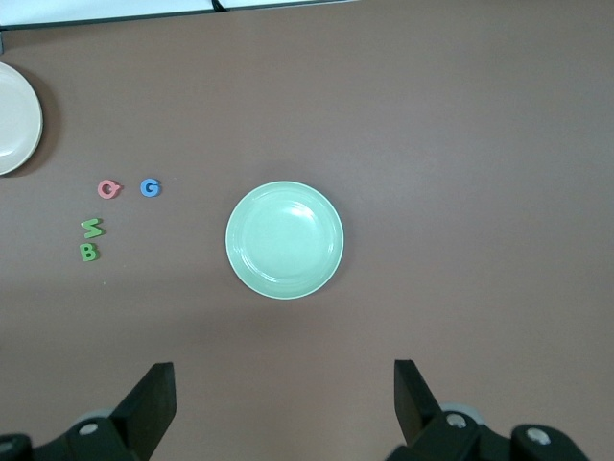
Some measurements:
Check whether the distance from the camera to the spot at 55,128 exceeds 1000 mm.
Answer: No.
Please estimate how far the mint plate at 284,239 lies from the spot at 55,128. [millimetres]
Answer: 451
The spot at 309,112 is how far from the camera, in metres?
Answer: 0.635
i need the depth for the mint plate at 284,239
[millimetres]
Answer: 639
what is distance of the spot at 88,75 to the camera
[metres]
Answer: 0.644
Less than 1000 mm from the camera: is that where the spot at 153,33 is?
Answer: Yes.
